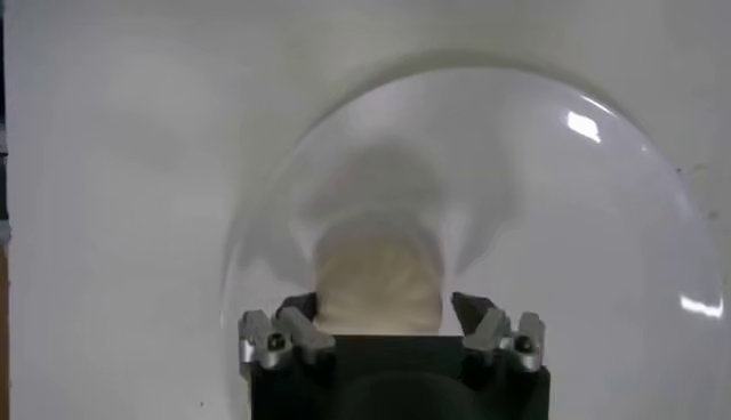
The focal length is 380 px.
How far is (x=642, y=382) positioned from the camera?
24.9 cm

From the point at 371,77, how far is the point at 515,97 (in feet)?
0.303

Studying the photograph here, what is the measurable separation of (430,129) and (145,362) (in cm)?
23.1

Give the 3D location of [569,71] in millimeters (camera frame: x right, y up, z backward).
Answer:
(139, 97, -258)

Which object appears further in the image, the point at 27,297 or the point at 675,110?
the point at 675,110

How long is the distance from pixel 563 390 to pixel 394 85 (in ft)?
0.757

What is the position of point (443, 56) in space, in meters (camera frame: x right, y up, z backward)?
(0.050, 0.104, -0.250)

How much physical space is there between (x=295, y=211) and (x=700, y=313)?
0.272 metres

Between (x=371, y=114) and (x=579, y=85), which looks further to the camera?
(x=579, y=85)

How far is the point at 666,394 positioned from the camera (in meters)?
0.246

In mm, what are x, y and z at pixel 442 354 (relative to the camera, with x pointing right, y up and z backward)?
(30, -59, -153)

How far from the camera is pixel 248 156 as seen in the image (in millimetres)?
241

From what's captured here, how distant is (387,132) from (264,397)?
15.9 centimetres

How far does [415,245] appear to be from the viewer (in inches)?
10.19

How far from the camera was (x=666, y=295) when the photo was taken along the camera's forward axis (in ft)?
0.798

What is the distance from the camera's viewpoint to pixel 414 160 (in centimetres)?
23.8

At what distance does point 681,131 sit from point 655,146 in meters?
0.028

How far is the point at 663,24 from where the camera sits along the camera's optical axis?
26.4 cm

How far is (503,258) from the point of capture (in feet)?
0.818

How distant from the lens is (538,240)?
250 mm
